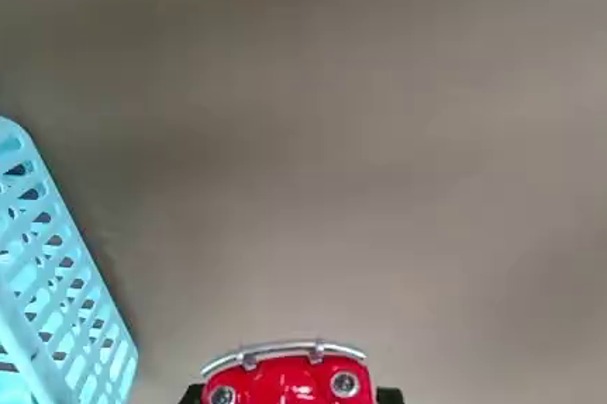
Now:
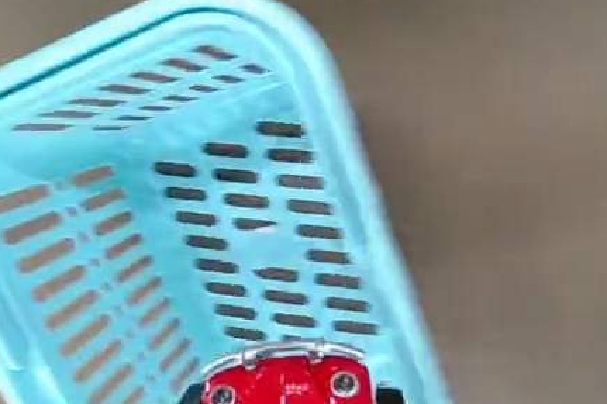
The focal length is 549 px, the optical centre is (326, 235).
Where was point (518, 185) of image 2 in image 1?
[210, 223]
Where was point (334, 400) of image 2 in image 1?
moved
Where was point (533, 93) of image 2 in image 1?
[214, 148]
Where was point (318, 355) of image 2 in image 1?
moved
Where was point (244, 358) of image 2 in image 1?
moved
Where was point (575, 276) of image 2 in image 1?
[264, 298]
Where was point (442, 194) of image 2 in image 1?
[144, 230]
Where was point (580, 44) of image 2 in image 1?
[252, 108]
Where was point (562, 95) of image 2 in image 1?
[240, 150]
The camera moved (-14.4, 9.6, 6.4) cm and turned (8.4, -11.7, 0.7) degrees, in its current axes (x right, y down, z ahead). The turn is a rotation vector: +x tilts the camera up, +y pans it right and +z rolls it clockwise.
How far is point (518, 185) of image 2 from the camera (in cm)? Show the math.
Match in image 1: (210, 223)
Lens distortion: small
Corrected for the turn = (210, 223) rotated by (-8.4, 11.7, -0.7) degrees = (324, 304)
Shift in x = 324 - 518 = -194 px
Pixels from centre = 324 - 326 = -2 px
Depth = (focal length * move right - pixels from centre * move ahead) / shift = (549 * (-14.4) - (-2) * 6.4) / (-194) = (-7905.6 - (-12.8)) / (-194) = -7892.8 / (-194) = 40.7 cm
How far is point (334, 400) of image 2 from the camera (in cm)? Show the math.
Match in image 1: it moved, so can't triangulate
Estimated depth: about 13.5 cm
